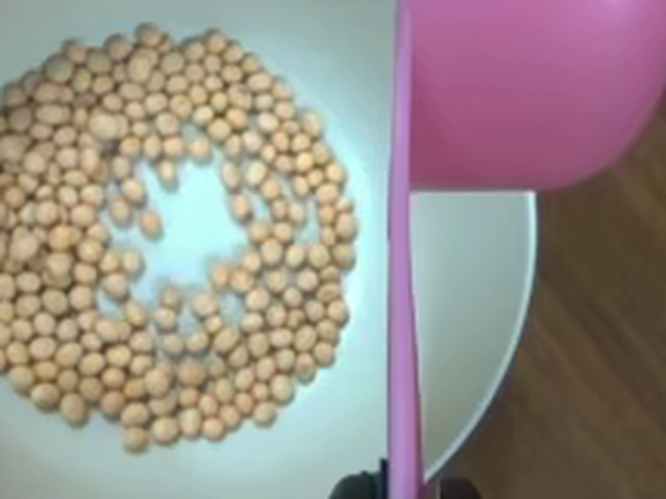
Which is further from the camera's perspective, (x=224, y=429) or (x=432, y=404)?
(x=224, y=429)

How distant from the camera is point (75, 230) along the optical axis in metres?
0.270

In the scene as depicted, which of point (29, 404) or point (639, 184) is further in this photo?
point (639, 184)

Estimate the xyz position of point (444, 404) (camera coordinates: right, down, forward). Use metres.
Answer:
(0.029, 0.038, 0.256)

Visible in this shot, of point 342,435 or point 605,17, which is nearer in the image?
point 605,17

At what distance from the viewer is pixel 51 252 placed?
0.268 m

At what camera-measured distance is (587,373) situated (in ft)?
1.225

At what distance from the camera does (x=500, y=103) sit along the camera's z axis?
102mm

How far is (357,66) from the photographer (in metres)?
0.295

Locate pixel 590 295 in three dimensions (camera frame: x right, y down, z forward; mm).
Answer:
(98, 17, 380)

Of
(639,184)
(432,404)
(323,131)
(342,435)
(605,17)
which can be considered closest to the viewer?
(605,17)

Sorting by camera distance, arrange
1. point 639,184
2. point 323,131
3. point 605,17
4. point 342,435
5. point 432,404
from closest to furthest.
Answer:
point 605,17
point 432,404
point 342,435
point 323,131
point 639,184

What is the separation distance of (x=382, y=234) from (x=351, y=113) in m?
0.038

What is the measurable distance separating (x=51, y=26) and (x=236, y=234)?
0.076 meters

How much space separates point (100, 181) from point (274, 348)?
67mm

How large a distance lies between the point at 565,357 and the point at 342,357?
112mm

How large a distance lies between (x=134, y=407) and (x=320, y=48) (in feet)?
0.374

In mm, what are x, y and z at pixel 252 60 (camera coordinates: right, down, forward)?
(-24, -57, 299)

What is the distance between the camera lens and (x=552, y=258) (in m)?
0.378

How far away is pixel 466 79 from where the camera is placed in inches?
3.91

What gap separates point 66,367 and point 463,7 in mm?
199

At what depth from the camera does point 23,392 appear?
26.6cm

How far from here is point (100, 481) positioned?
262mm
